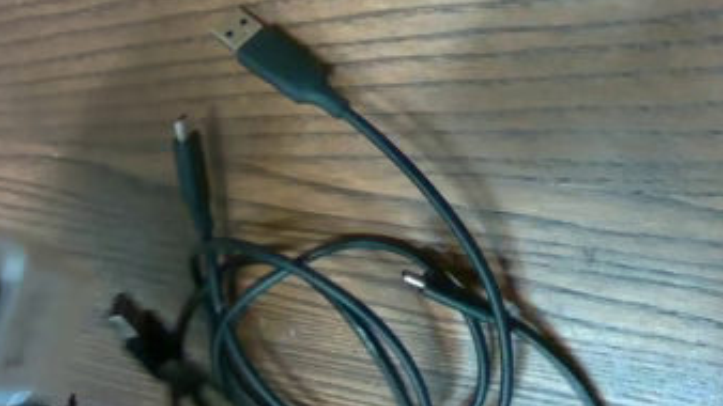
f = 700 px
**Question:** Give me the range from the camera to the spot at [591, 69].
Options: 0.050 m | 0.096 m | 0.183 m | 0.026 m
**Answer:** 0.183 m

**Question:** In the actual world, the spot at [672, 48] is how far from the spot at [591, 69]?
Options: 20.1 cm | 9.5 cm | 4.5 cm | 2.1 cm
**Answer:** 2.1 cm

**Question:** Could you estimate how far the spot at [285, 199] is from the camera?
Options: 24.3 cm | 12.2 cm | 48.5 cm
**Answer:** 24.3 cm

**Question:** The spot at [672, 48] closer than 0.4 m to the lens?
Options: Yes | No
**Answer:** Yes

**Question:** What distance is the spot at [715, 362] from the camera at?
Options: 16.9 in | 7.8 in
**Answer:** 7.8 in

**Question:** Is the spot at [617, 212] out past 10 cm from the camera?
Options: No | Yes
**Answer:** Yes

